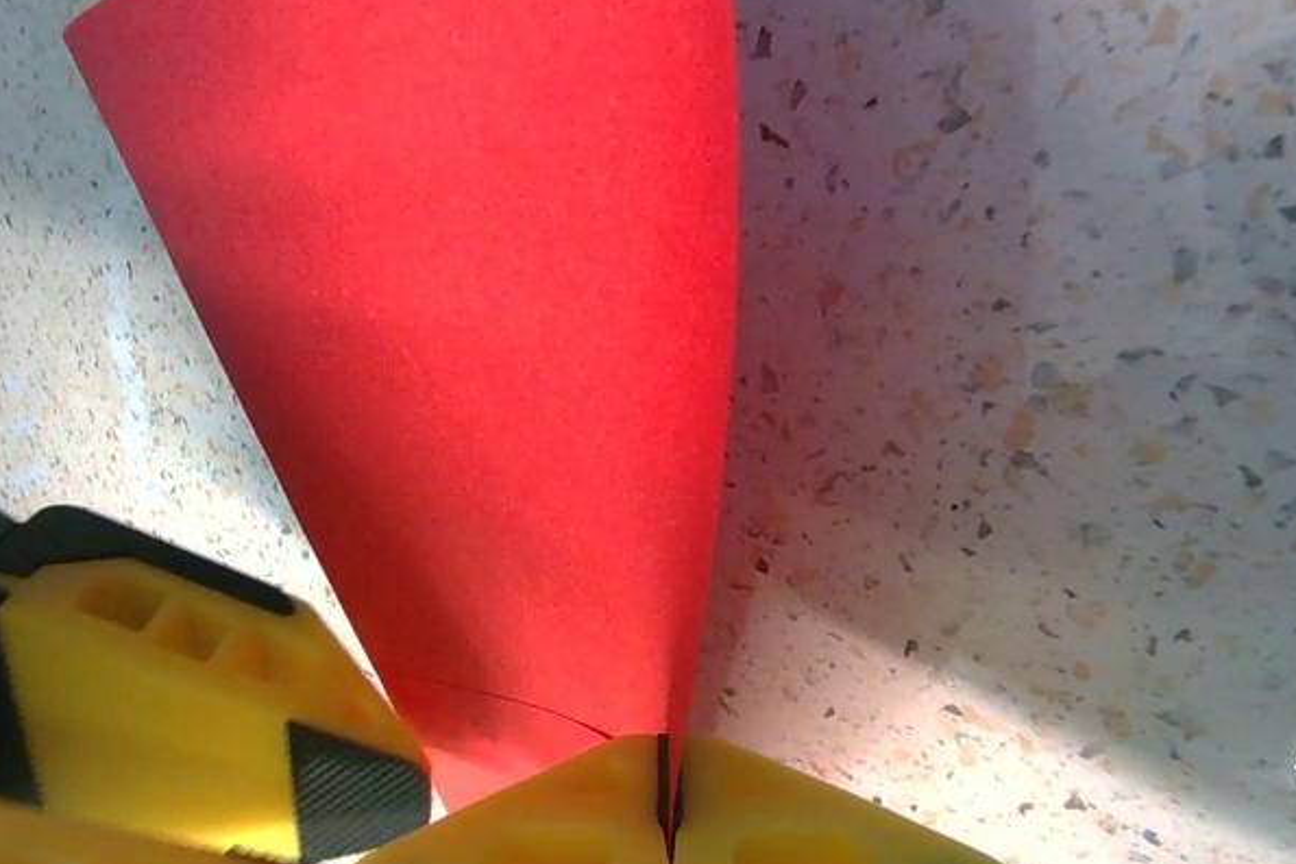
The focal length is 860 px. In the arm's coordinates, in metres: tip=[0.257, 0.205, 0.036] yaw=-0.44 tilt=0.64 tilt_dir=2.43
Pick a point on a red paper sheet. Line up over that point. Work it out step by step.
Red paper sheet: at (432, 168)
Where the gripper would land: (803, 668)
Offset right in the image ≈ -0.048 m
Offset up in the image ≈ 0.066 m
Image right, in the arm's axes = (cos(yaw), sin(yaw)) = (cos(-0.44), sin(-0.44)) = (0.905, -0.426)
Image up, in the arm's axes = (-sin(yaw), cos(yaw)) = (0.426, 0.905)
Move = offset right · image right + offset up · image up = -0.048 · (0.905, -0.426) + 0.066 · (0.426, 0.905) = (-0.015, 0.080) m
Target = tip + move = (0.257, 0.205) + (-0.015, 0.080) = (0.242, 0.285) m
Length of the move = √((-0.015)² + 0.080²) = 0.081 m
Lined up already (within 0.02 m)? 0.081 ≥ 0.02, so no
